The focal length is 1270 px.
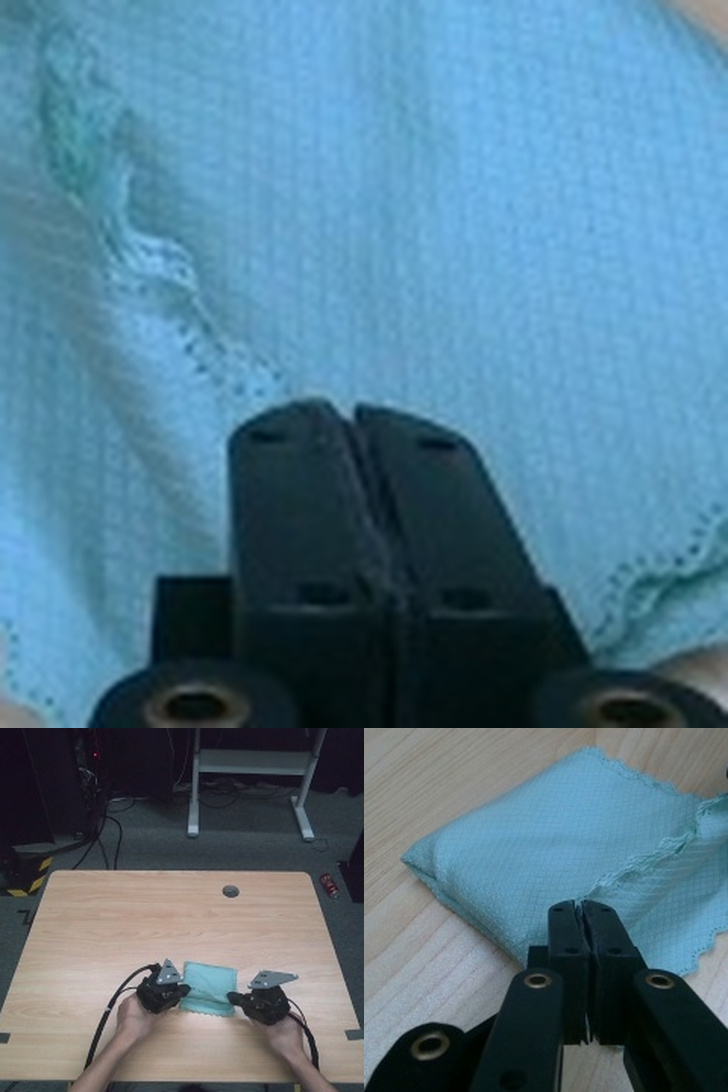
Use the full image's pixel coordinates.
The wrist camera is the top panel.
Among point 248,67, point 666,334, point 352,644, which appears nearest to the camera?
point 352,644

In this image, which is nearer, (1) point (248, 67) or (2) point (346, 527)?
(2) point (346, 527)

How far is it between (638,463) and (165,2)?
9.4 cm

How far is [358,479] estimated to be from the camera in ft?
0.311

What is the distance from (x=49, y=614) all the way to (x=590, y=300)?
0.236 feet

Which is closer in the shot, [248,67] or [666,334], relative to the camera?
[666,334]

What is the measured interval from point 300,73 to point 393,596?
10.7cm

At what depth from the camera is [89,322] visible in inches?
5.85

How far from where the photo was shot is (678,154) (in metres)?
0.167

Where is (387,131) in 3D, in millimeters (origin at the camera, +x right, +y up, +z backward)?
(3, 30, -168)

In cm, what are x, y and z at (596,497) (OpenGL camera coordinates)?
(2.3, -1.4, -13.0)

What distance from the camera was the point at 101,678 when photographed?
0.429 ft

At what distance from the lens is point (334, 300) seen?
0.149 metres

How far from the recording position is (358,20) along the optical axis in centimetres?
17.8

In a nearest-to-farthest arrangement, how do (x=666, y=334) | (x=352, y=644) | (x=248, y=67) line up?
(x=352, y=644), (x=666, y=334), (x=248, y=67)

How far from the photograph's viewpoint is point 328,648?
0.076 metres

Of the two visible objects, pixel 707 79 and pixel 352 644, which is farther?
pixel 707 79

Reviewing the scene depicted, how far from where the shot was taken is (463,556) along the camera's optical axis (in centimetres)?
8.2

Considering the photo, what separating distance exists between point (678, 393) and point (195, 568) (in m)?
0.055

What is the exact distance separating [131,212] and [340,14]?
0.162 feet

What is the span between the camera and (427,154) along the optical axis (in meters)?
0.166

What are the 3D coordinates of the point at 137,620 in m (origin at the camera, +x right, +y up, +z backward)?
(-0.024, -0.027, -0.132)
